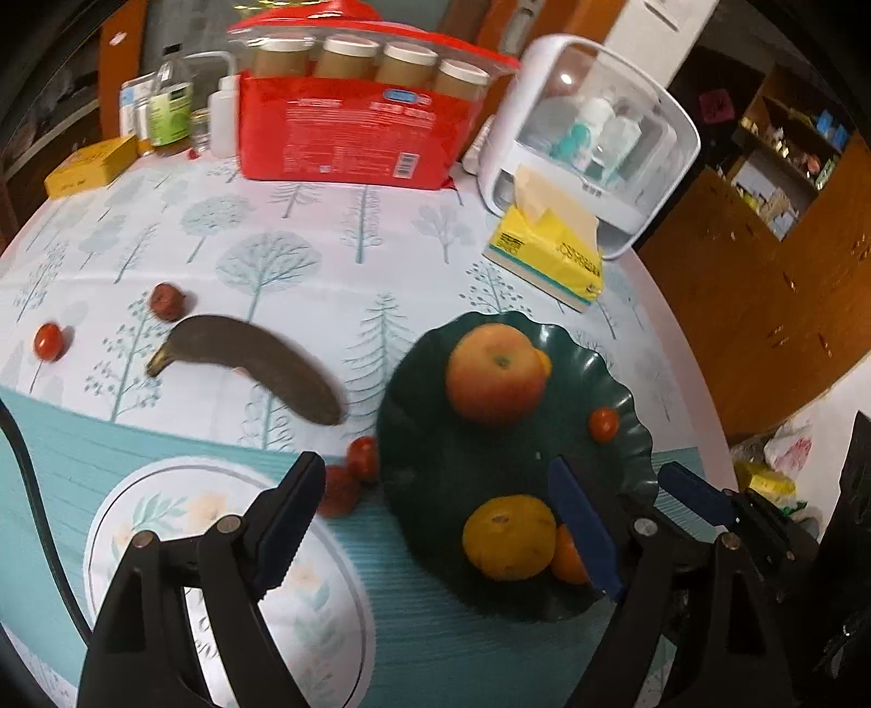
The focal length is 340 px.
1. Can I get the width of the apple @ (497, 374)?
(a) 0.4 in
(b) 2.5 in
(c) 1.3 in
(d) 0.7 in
b
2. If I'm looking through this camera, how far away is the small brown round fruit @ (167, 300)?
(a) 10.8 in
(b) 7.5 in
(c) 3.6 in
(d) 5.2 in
b
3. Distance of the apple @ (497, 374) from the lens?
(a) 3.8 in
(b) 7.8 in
b
